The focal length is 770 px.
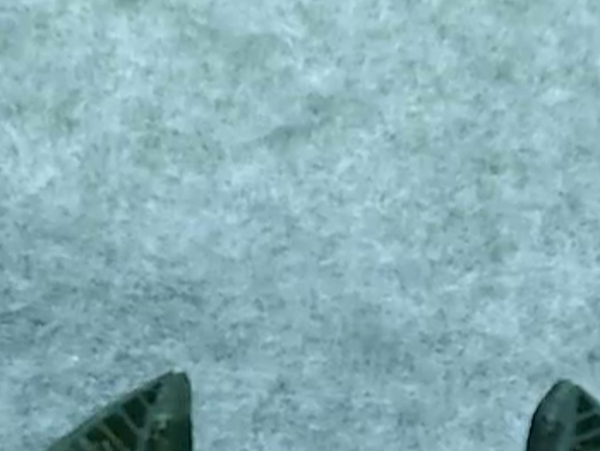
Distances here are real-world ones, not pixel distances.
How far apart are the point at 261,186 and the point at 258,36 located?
0.03m

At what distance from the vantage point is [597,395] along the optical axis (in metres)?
0.14

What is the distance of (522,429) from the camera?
140 millimetres

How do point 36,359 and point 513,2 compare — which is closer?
point 36,359

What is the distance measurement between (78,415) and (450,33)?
0.10 metres

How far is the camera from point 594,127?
149 millimetres

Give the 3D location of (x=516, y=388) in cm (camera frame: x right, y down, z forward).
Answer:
(3.9, 2.9, 14.1)

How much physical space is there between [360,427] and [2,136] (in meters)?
0.08

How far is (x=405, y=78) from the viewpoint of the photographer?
14.4 centimetres

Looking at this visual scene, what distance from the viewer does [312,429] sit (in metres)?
0.14

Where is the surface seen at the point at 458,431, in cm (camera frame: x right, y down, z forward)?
(2.8, 3.7, 13.9)

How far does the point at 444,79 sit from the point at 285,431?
70 millimetres

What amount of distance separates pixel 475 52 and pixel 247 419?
79mm

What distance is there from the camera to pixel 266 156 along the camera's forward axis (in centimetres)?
13.8

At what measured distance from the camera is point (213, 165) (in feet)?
0.45

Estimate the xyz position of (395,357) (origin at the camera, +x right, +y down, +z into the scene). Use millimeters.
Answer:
(17, 24, 138)

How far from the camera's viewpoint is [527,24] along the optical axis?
14.9cm

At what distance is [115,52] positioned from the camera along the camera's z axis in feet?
0.45
